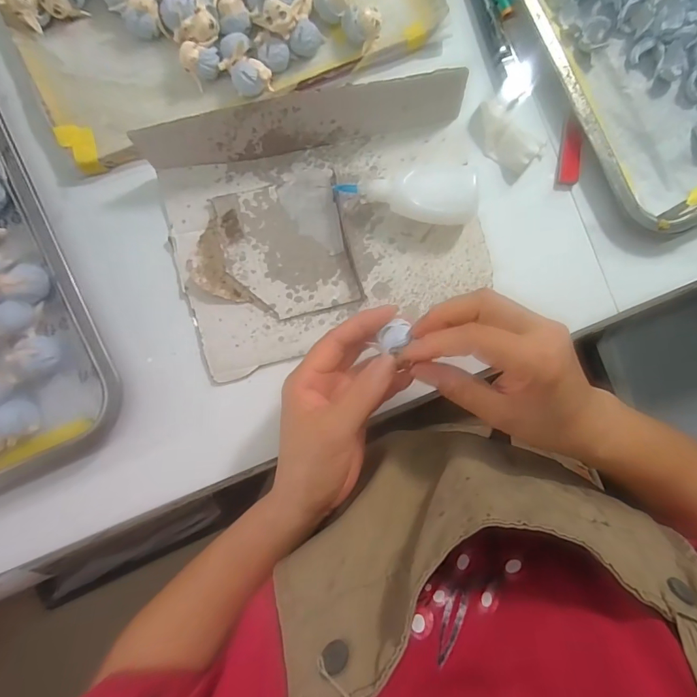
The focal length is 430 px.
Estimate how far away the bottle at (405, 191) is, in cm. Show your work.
Edges: (335, 192), (478, 192)
True size ≈ 10.8 cm
Apparent size = 478 − 335 = 143 px
Distance = focal length × true size / apparent size = 430 × 10.8 / 143 = 32.5 cm
